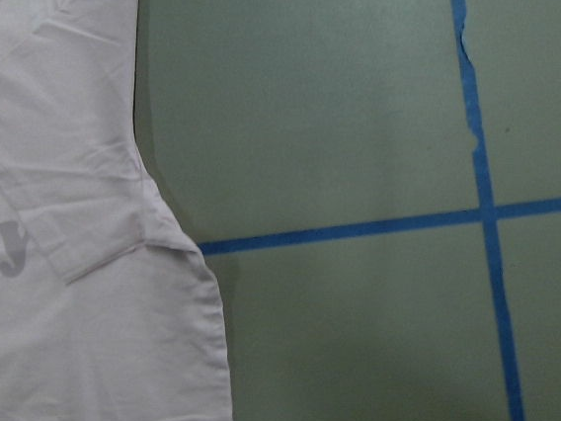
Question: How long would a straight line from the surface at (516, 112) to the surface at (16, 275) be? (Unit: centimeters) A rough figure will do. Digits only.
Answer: 39

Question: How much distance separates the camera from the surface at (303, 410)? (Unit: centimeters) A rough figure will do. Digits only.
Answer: 33

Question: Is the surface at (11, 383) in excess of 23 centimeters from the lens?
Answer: Yes

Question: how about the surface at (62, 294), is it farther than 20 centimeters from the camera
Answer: Yes

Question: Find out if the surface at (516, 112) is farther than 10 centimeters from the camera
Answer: Yes

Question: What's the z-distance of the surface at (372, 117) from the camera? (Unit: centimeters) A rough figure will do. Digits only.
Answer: 33

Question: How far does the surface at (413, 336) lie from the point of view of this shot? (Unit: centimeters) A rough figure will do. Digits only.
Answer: 32

